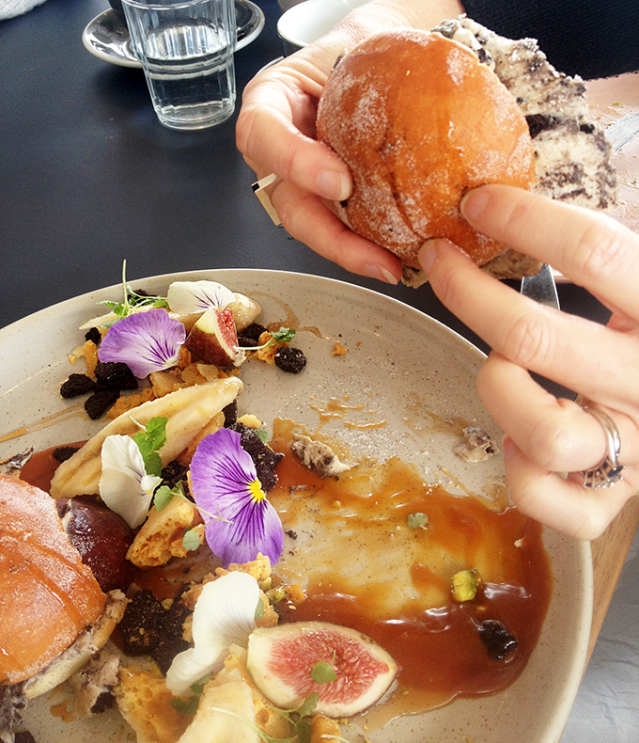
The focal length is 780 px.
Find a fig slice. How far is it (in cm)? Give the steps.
Position in the image: (310, 648)
Edges: (248, 654), (393, 678)
Apparent size = √((393 − 248)² + (678 − 654)²) = 147 px
Actual size ≈ 5.1 cm
Distance from the camera = focal length × actual size / apparent size = 780 × 5.1 / 147 = 27.1 cm
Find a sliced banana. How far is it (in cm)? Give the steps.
Position in the image: (179, 432)
Edges: (51, 486), (241, 381)
Apparent size = √((241 − 51)² + (486 − 381)²) = 217 px
Actual size ≈ 9.1 cm
Distance from the camera = focal length × actual size / apparent size = 780 × 9.1 / 217 = 32.7 cm
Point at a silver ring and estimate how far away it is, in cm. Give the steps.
Position in the image: (611, 457)
Edges: (605, 413), (605, 486)
Apparent size = 486 − 413 = 73 px
Actual size ≈ 2.2 cm
Distance from the camera = focal length × actual size / apparent size = 780 × 2.2 / 73 = 23.5 cm
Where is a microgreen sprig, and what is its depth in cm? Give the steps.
Position in the image: (274, 339)
Edges: (242, 350), (295, 331)
Apparent size = √((295 − 242)² + (350 − 331)²) = 56 px
Actual size ≈ 2.6 cm
Distance from the camera = focal length × actual size / apparent size = 780 × 2.6 / 56 = 36.2 cm
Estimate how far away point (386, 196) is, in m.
0.243
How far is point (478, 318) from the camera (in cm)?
23.6
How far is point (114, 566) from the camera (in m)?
0.291
